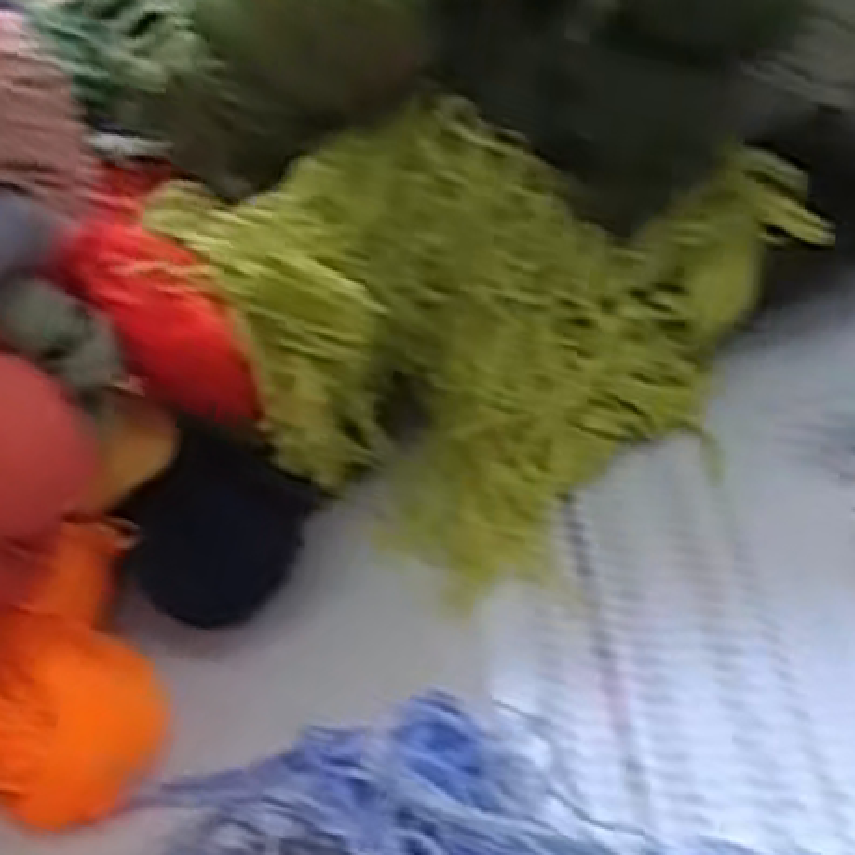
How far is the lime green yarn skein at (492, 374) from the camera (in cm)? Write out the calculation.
Opposite edges: (272, 456), (801, 173)
Physical size ≈ 24.8 cm
Size in pixels = √((801 - 272)² + (456 - 173)²) = 600 px
Focal length ≈ 1410 px
Distance from the camera = focal length × physical size / size in pixels = 1410 × 24.8 / 600 = 58.3 cm
